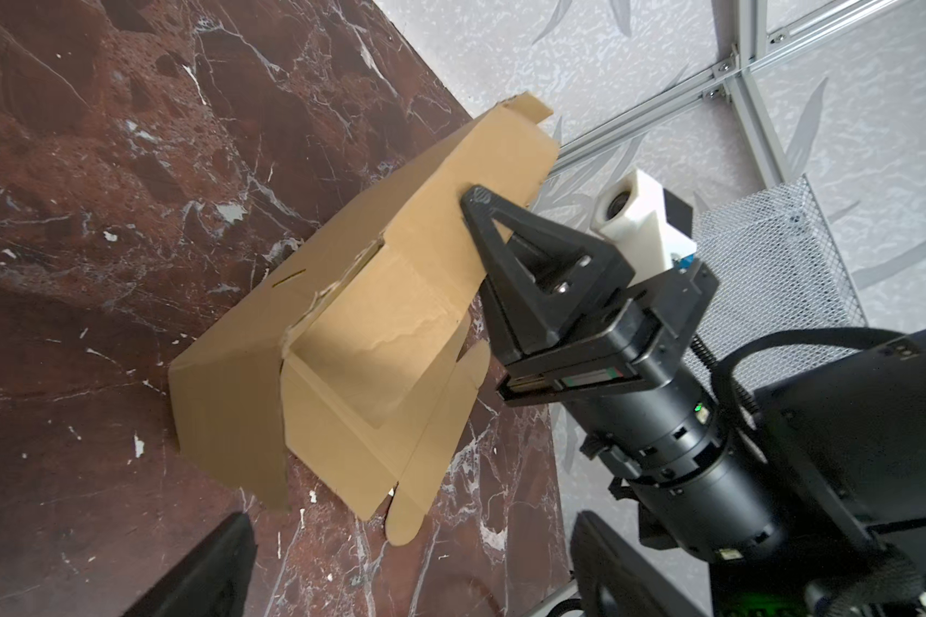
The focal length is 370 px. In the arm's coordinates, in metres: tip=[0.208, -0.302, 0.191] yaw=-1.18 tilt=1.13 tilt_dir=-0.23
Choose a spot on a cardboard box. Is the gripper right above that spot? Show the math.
Cardboard box: at (325, 370)
Where the gripper would land: (161, 499)
Gap right in the image ≈ 0.003 m
Gap up in the image ≈ 0.047 m
Image right, in the arm's axes = (cos(yaw), sin(yaw)) = (cos(-1.18), sin(-1.18)) = (0.381, -0.925)
Image up, in the arm's axes = (-sin(yaw), cos(yaw)) = (0.925, 0.381)
Move = gap right × image right + gap up × image up = 0.003 × (0.381, -0.925) + 0.047 × (0.925, 0.381) = (0.045, 0.015) m
Target = tip + move = (0.208, -0.302) + (0.045, 0.015) = (0.253, -0.287) m
Length of the move = √(0.045² + 0.015²) = 0.047 m
Lined up (within 0.02 m)? 0.047 ≥ 0.02, so no
